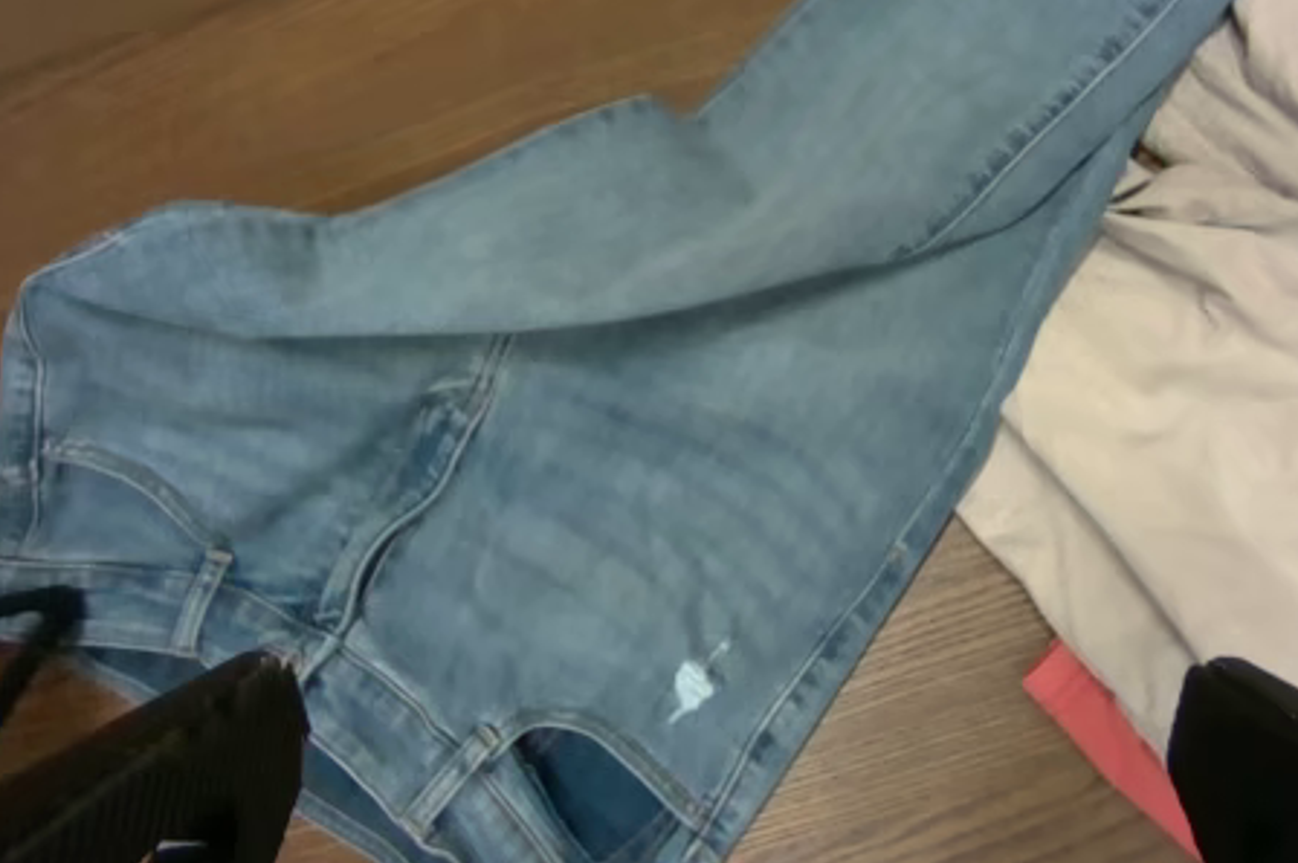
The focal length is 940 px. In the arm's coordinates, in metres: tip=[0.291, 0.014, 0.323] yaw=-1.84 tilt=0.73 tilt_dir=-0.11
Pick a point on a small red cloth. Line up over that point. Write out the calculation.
Small red cloth: pixel (1111, 734)
Going straight down, the gripper lands at: (842, 657)
Gap right in the picture ≈ 0.109 m
Gap up in the picture ≈ -0.029 m
Picture right, in the arm's axes = (cos(yaw), sin(yaw)) = (cos(-1.84), sin(-1.84)) = (-0.266, -0.964)
Picture up, in the arm's axes = (-sin(yaw), cos(yaw)) = (0.964, -0.266)
Move = gap right × picture right + gap up × picture up = 0.109 × (-0.266, -0.964) + (-0.029) × (0.964, -0.266) = (-0.057, -0.097) m
Goal = tip + move = (0.291, 0.014) + (-0.057, -0.097) = (0.234, -0.083) m
Length of the move = √((-0.057)² + (-0.097)²) = 0.113 m
Lined up before moving (within 0.02 m)? 0.113 ≥ 0.02, so no
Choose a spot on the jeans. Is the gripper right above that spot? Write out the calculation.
Jeans: pixel (543, 427)
Going straight down, the gripper lands at: (842, 657)
Gap right in the picture ≈ -0.143 m
Gap up in the picture ≈ 0.107 m
Picture right, in the arm's axes = (cos(yaw), sin(yaw)) = (cos(-1.84), sin(-1.84)) = (-0.266, -0.964)
Picture up, in the arm's axes = (-sin(yaw), cos(yaw)) = (0.964, -0.266)
Move = gap right × picture right + gap up × picture up = -0.143 × (-0.266, -0.964) + 0.107 × (0.964, -0.266) = (0.141, 0.109) m
Goal = tip + move = (0.291, 0.014) + (0.141, 0.109) = (0.432, 0.123) m
Length of the move = √(0.141² + 0.109²) = 0.178 m
Lined up (within 0.02 m)? 0.178 ≥ 0.02, so no
